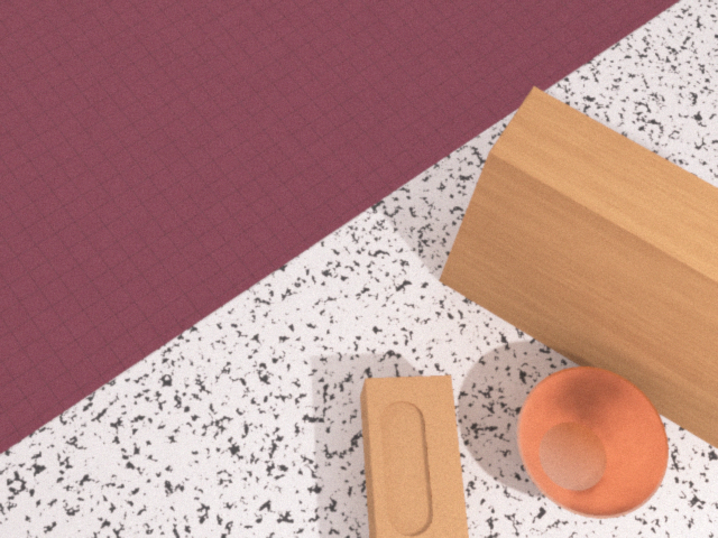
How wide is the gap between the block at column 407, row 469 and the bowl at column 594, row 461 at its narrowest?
4cm.
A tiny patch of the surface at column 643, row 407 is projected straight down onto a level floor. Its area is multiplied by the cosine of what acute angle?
70°.
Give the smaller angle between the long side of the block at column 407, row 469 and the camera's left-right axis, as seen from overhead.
86°.
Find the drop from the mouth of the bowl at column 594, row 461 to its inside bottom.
5cm.
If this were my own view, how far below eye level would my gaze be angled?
65°.
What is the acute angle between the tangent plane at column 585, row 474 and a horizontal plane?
0°.
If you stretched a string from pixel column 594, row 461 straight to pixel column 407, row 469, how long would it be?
15cm.
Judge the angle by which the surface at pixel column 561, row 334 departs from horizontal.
90°.
